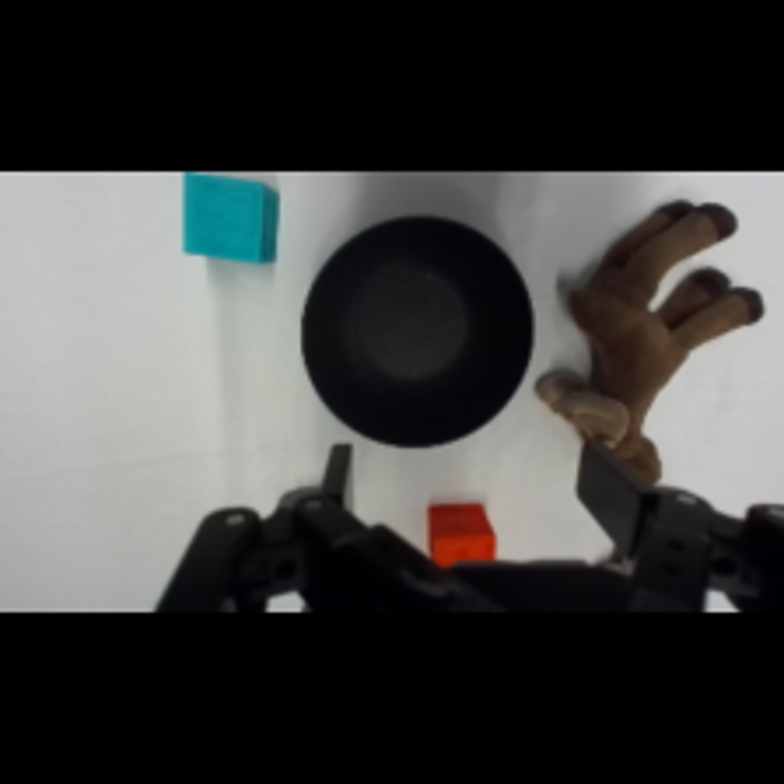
How wide must the gripper open to fit around the black bowl at (418, 330)? Roughly is fine. Tell me briefly.
=> Best guess: 0.18 metres.
how far away is the brown plush toy at (638, 351) from the camera in this shot
Roughly is fine. Tell me briefly.
=> Roughly 0.34 metres from the viewpoint.
